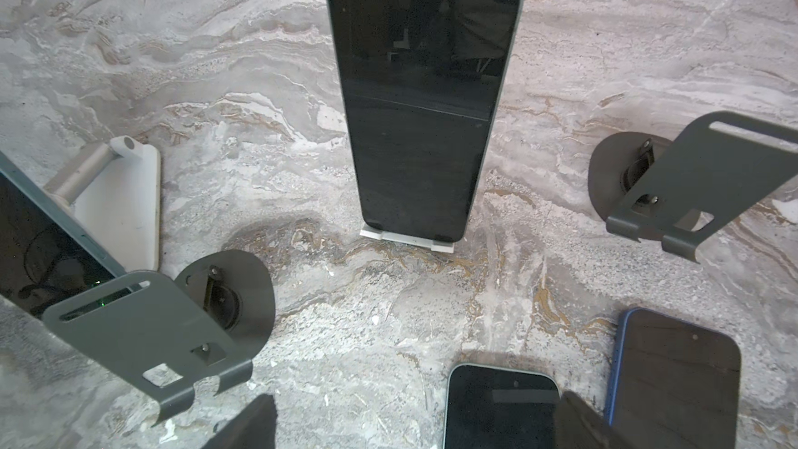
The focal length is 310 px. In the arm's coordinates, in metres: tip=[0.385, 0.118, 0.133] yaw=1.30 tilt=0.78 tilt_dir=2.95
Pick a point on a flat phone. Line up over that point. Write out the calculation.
Flat phone: pixel (500, 440)
Going straight down, the gripper lands at: (424, 370)
Gap right in the image ≈ 0.047 m
Gap up in the image ≈ -0.037 m
Image right, in the arm's axes = (cos(yaw), sin(yaw)) = (cos(1.30), sin(1.30)) = (0.267, 0.964)
Image up, in the arm's axes = (-sin(yaw), cos(yaw)) = (-0.964, 0.267)
Move = gap right · image right + gap up · image up = 0.047 · (0.267, 0.964) + (-0.037) · (-0.964, 0.267) = (0.048, 0.035) m
Goal = tip + move = (0.385, 0.118) + (0.048, 0.035) = (0.433, 0.153) m
Distance to move = √(0.048² + 0.035²) = 0.059 m
Lined up before the move (within 0.02 m)? 0.059 ≥ 0.02, so no
